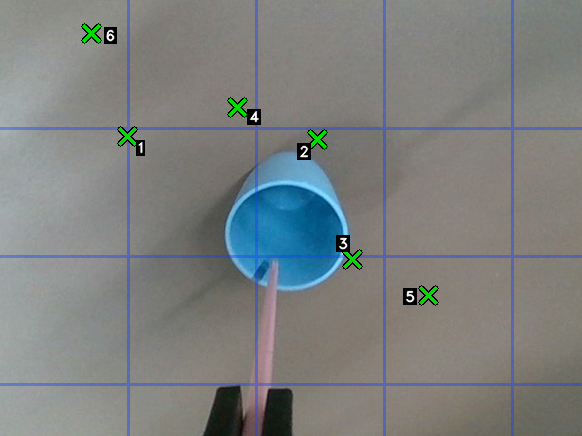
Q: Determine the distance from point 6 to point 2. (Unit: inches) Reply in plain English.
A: The actual distance between point 6 and point 2 is close to 7.2 inches.
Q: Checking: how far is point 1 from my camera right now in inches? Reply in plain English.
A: Looking through the camera, point 1 is about 16.0 inches away.
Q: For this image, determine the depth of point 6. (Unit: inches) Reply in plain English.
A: Point 6 is at a depth of 14.8 inches.
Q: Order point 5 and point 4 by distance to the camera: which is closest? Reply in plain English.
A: Weighing point 5 against point 4 for camera distance, the nearer is point 4.
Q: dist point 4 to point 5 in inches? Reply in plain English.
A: The vector from point 4 to point 5 has a length of 9.3 inches.
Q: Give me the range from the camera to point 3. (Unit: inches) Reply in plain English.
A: Judging by eye, point 3 is 17.8 inches from the camera.
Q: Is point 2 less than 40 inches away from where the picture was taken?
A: yes
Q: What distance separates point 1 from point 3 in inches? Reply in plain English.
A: The estimated distance from point 3 to point 1 is 8.3 inches.
